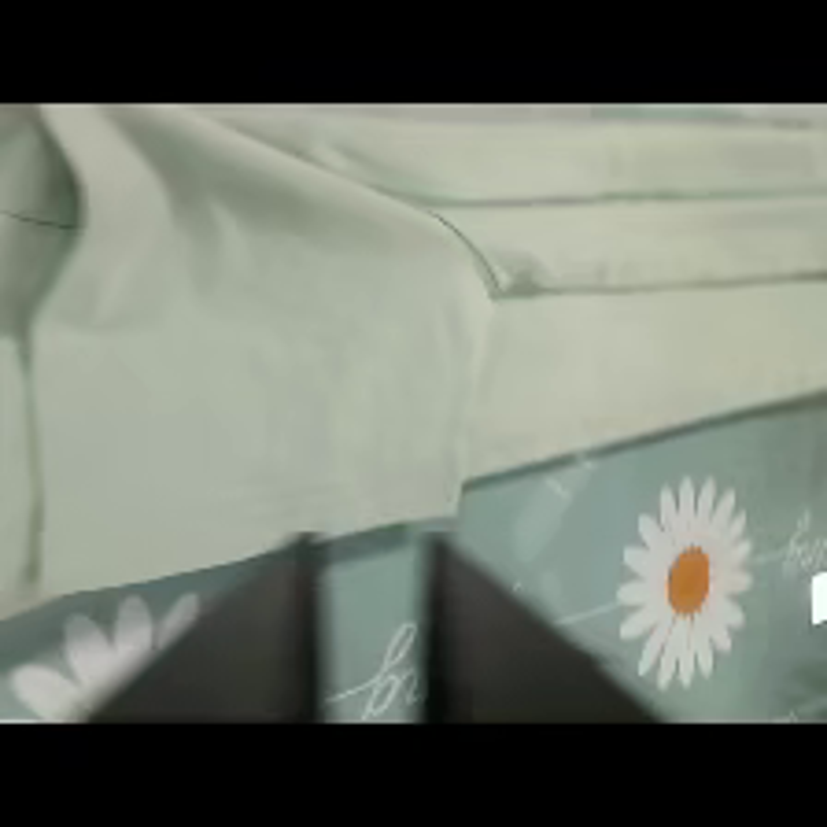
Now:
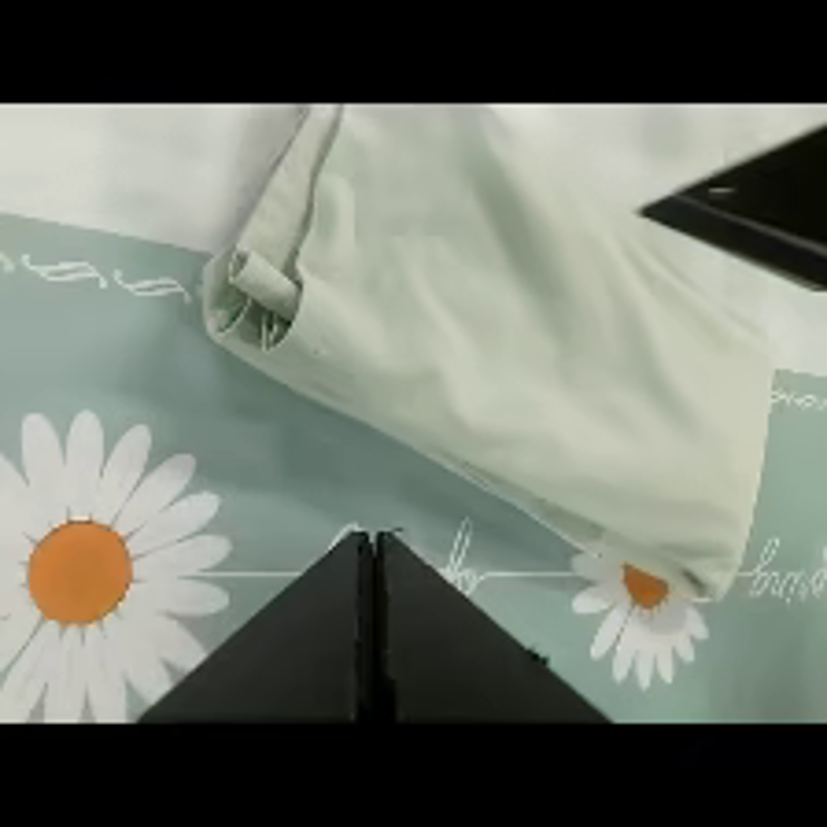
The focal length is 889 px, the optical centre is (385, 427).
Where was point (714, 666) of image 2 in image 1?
[748, 647]
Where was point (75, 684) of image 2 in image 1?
out of view
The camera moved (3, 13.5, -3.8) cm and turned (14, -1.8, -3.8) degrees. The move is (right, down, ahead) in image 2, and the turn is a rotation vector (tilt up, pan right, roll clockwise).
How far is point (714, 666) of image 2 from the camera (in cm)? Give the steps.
In image 1: (748, 647)
Lens distortion: small
With the camera's turn undone = (748, 647) rotated by (-14, 1.8, 3.8) degrees = (796, 932)
Parallax in y = 932 - 666 = 266 px
Pixels from centre = 932 - 427 = 505 px
Depth = (focal length * move down - pixels from centre * move ahead) / parallax = (889 * 13.5 - 505 * (-3.8)) / 266 = (12001.5 - (-1919)) / 266 = 13920.5 / 266 = 52.3 cm
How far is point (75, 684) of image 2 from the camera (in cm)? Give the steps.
In image 1: out of view, so can't triangulate
Estimated depth ≈ 32.2 cm
